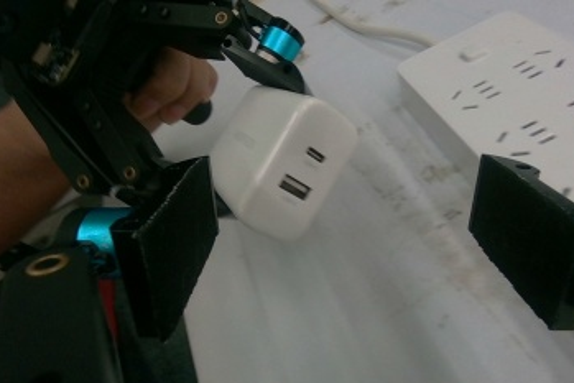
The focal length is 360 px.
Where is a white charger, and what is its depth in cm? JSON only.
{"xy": [283, 150], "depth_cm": 12.1}
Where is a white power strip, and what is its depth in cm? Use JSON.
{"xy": [512, 94], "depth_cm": 19.2}
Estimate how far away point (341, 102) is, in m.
0.288
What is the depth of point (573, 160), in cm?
15.7
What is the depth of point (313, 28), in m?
0.379
